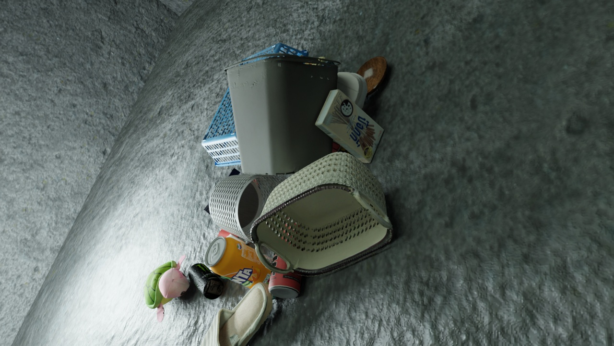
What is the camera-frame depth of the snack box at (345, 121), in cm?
88.4
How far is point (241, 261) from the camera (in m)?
0.898
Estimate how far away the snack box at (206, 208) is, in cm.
125.0
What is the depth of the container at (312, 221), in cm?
79.9
